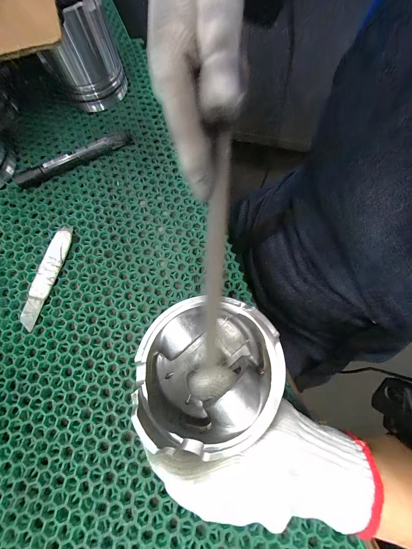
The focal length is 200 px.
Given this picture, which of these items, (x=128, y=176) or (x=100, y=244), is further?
(x=128, y=176)

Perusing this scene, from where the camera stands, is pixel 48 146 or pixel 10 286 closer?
pixel 10 286

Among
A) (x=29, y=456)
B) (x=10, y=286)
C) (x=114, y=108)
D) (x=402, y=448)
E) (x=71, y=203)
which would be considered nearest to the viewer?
(x=402, y=448)

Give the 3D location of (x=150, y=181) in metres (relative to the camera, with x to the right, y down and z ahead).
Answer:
(-0.070, -0.117, 0.250)

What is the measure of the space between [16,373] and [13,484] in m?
0.09

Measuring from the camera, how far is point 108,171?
252 millimetres

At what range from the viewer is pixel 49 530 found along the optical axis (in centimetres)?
15.9

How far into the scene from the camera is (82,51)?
0.23 meters

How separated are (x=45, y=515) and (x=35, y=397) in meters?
0.09

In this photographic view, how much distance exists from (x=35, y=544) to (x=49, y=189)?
33.6 cm

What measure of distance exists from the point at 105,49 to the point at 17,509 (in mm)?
479

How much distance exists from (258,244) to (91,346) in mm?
278

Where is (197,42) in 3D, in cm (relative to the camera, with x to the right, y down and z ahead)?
(-0.5, -12.7, 10.8)

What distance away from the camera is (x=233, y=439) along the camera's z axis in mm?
114

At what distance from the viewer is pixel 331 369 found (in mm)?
323

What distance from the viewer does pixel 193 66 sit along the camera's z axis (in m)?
0.11

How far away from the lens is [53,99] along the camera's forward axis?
0.28 meters

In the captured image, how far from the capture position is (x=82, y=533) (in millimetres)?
158

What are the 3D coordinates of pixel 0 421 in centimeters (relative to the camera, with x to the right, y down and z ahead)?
(-18.6, 13.4, 17.9)

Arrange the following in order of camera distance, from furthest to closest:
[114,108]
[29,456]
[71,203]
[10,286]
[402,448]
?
[114,108] → [71,203] → [10,286] → [29,456] → [402,448]

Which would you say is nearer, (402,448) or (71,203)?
(402,448)

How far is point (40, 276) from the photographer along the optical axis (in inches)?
8.12

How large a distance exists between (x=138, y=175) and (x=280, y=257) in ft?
0.76
